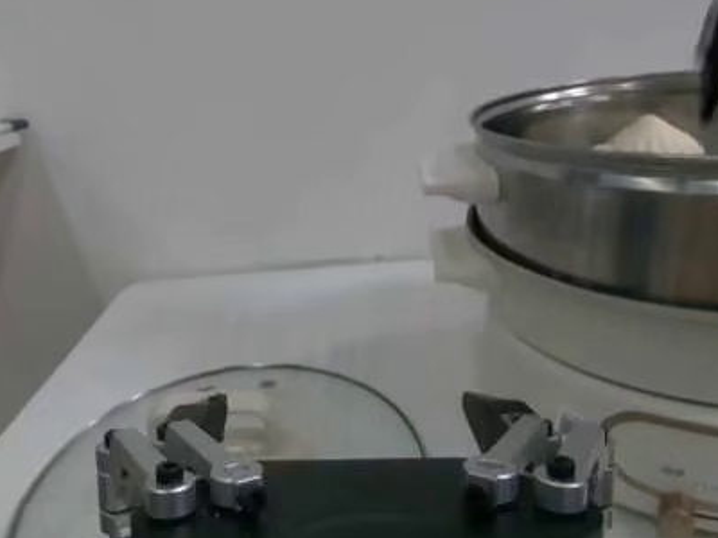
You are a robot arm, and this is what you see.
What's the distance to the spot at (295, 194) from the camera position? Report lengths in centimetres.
71.3 centimetres
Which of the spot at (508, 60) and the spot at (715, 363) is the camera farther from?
The spot at (508, 60)
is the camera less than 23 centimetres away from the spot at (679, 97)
No
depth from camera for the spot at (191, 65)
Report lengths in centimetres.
65.1 centimetres
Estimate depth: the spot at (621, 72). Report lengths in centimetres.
66.0 centimetres
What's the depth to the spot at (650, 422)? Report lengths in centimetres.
32.6 centimetres
